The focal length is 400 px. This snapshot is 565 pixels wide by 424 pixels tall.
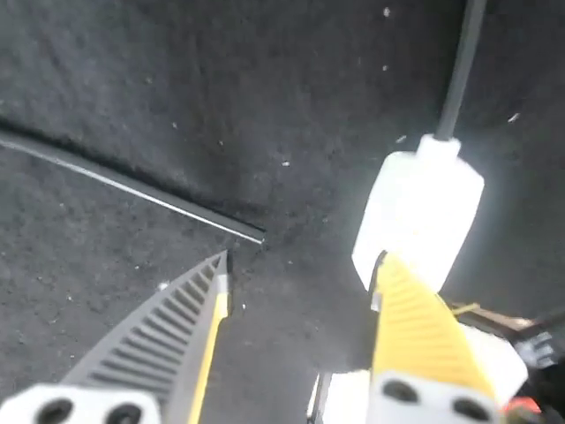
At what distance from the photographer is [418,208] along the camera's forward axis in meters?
0.13

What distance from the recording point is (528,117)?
135mm

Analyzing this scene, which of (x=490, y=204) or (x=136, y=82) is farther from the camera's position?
(x=490, y=204)

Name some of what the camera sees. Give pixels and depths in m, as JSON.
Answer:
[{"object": "white corded block", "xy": [420, 213], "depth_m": 0.127}]

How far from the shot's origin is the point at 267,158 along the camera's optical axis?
0.13 m

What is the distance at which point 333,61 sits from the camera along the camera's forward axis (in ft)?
0.38

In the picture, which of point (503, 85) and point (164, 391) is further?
point (503, 85)

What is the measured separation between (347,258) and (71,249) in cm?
10.2

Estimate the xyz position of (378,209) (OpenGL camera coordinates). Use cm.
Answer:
(3.7, -0.1, -13.9)

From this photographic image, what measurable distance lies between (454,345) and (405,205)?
53 mm

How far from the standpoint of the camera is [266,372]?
194 mm

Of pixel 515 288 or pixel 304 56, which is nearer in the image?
pixel 304 56

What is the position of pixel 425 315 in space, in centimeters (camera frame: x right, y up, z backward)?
(3.6, -2.6, -9.6)

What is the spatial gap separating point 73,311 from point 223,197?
7.7 centimetres

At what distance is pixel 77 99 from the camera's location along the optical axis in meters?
0.11

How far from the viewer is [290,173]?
13.5 cm

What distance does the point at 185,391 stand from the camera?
0.274ft

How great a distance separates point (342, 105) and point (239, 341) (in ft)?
0.37
